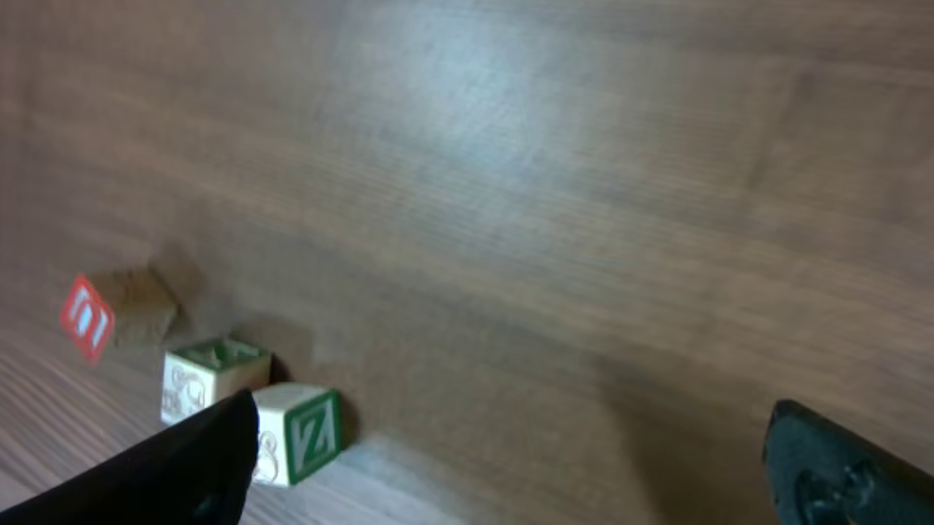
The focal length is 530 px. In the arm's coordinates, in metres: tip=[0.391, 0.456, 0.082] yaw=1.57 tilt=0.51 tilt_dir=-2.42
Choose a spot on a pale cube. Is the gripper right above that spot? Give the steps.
Pale cube: pixel (221, 364)
Where the gripper would land: (604, 322)
Error right in the picture ≈ -0.156 m
Error up in the picture ≈ -0.028 m
Picture right, in the arm's axes = (cos(yaw), sin(yaw)) = (cos(1.57), sin(1.57)) = (0.001, 1.000)
Picture up, in the arm's axes = (-sin(yaw), cos(yaw)) = (-1.000, 0.001)
Move = error right · picture right + error up · picture up = -0.156 · (0.001, 1.000) + (-0.028) · (-1.000, 0.001) = (0.028, -0.156) m
Goal = tip + move = (0.391, 0.456) + (0.028, -0.156) = (0.419, 0.300) m
Length of the move = √(0.028² + (-0.156)²) = 0.158 m
Lined up (within 0.02 m)? 0.158 ≥ 0.02, so no
